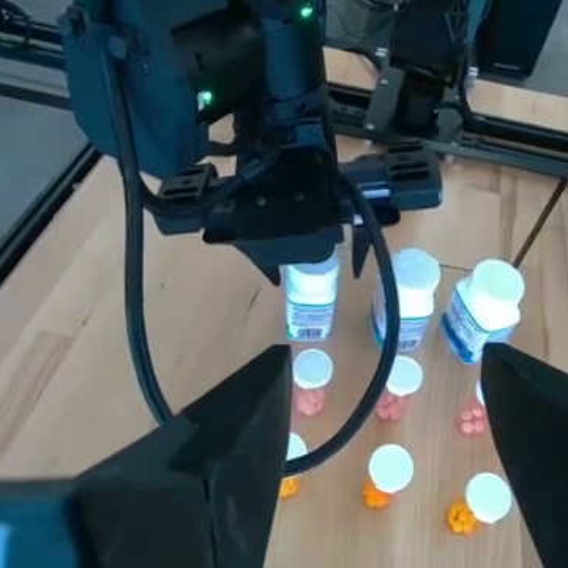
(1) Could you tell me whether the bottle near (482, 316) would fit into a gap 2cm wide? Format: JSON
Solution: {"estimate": false}
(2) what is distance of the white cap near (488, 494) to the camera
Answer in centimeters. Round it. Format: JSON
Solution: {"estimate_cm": 30}
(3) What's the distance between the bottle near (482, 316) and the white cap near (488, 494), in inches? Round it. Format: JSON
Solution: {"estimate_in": 5}
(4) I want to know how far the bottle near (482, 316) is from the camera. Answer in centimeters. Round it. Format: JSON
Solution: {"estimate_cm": 38}
